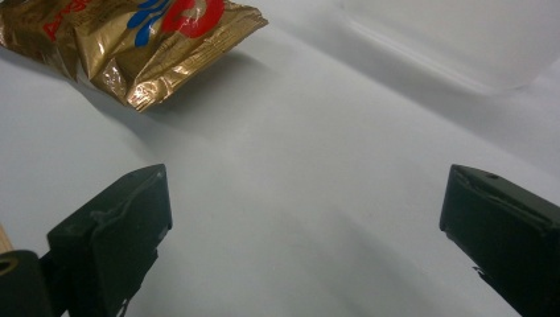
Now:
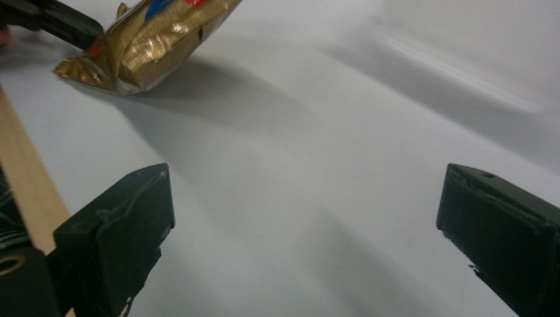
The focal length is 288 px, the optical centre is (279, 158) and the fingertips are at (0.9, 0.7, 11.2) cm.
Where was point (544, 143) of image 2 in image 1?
[500, 124]
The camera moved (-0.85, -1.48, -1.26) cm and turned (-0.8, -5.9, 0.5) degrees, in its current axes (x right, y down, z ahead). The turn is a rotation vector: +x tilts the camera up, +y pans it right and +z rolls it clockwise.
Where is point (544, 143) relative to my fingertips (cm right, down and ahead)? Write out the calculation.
Match in image 1: (500, 124)
Lens distortion: small
Without the rotation = (500, 124) rotated by (0.8, 5.9, -0.5) degrees = (551, 114)
Disparity in y = 114 − 143 = -29 px
Pixels from centre = 114 − 158 = -44 px
Depth = (focal length × move down − pixels from centre × move ahead) / disparity = (288 × (-1.48) − (-44) × (-1.26)) / (-29) = (-426.24 − 55.44) / (-29) = -481.68 / (-29) = 16.6 cm
Right of the camera = (x − centre x) × depth / focal length = (544 − 279) × 16.6 / 288 = 15.3 cm
Down from the camera = (y − centre y) × depth / focal length = (143 − 158) × 16.6 / 288 = -0.9 cm
From the fingertips = (right, down, depth) − fingertips = (15.3, -0.9, 16.6) − (0.9, 0.7, 11.2) = (14.4, -1.6, 5.4) cm
Between the fingers? no
